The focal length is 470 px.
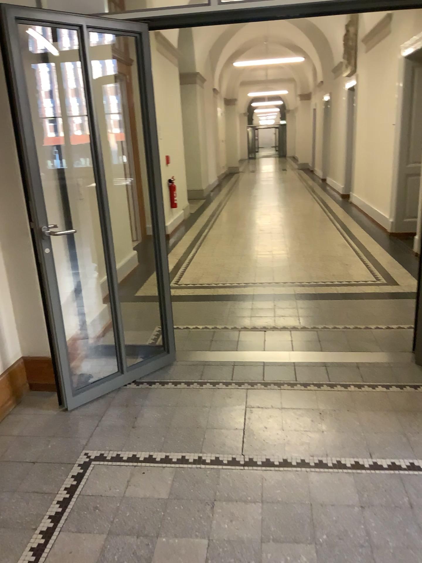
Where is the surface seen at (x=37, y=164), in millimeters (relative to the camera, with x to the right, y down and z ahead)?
(-870, -556, 2355)

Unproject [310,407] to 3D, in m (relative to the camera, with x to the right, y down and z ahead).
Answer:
(0.56, 0.73, 2.61)

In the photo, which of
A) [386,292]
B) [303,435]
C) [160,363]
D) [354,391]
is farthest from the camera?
[386,292]

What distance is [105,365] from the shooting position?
3.11m

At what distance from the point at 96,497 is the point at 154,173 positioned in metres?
1.76

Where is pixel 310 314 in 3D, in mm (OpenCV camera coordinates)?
(846, 332, 3961)

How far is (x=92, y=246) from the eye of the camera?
3527 mm

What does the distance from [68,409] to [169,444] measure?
706 millimetres

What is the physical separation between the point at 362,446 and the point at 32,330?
78.9 inches

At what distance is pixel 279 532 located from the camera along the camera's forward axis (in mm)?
1800

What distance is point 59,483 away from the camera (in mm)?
2117

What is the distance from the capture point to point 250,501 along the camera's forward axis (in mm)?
1950

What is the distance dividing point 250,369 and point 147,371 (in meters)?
0.68

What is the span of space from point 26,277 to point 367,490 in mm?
2146

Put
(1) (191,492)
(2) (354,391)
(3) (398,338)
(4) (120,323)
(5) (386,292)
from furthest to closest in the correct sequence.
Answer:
1. (5) (386,292)
2. (3) (398,338)
3. (4) (120,323)
4. (2) (354,391)
5. (1) (191,492)

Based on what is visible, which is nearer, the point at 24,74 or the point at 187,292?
the point at 24,74

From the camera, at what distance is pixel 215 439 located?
7.75 ft

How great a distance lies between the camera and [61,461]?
2.26 meters

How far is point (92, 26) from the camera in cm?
243

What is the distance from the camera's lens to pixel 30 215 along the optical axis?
2352 millimetres

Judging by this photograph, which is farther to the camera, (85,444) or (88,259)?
(88,259)

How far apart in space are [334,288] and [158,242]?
2.25 metres

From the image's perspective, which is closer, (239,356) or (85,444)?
(85,444)
